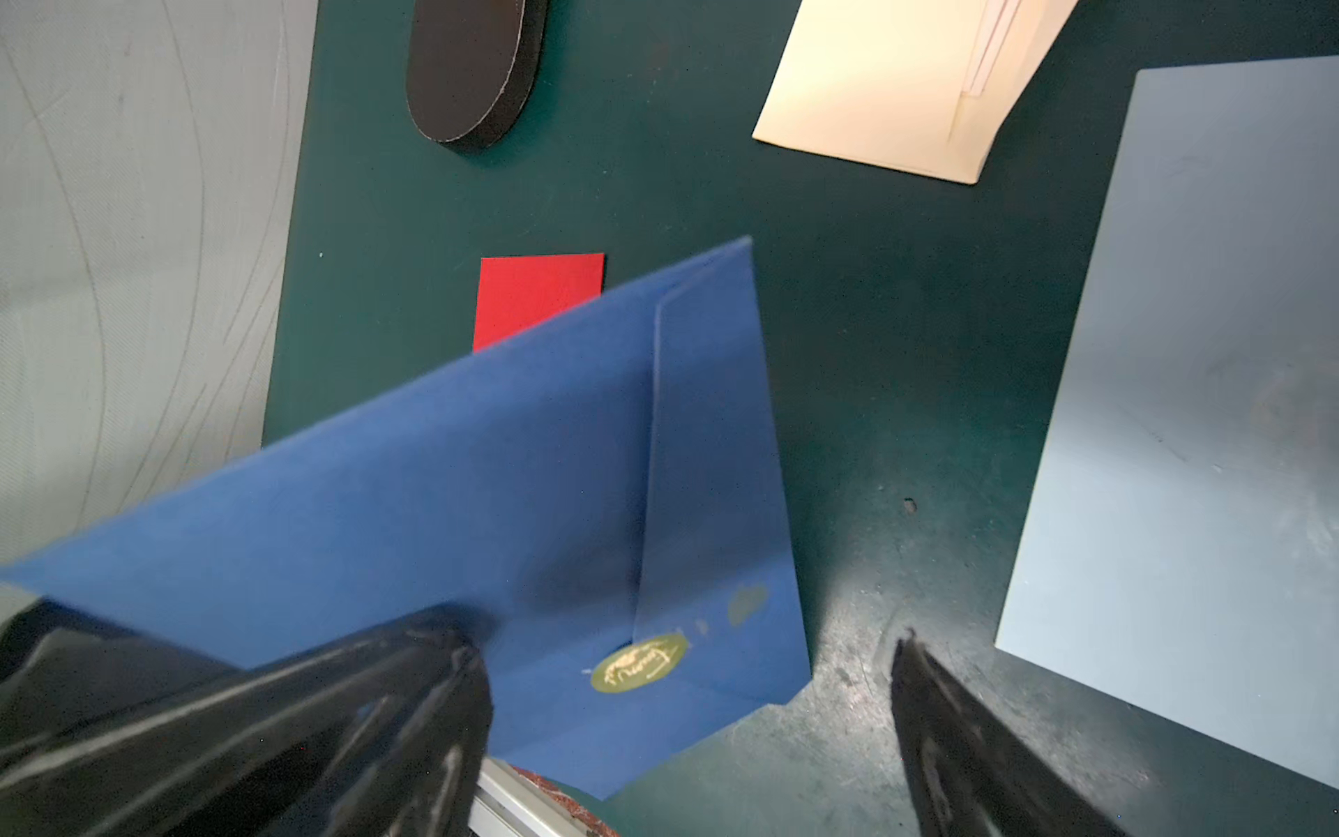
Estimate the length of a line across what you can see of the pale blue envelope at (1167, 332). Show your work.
Actual span ≈ 22.2 cm
Opposite edges: (1167, 68), (1167, 718)
Span in pixels = 718 - 68 = 650 px
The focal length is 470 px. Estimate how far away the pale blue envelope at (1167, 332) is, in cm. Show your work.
Distance = focal length × actual span / span in pixels = 470 × 22.2 / 650 = 16.1 cm
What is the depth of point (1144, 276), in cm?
17.4
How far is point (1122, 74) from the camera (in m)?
0.182
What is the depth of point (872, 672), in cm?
20.2
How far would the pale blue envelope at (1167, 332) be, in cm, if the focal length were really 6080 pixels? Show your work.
Distance = focal length × actual span / span in pixels = 6080 × 22.2 / 650 = 207.7 cm
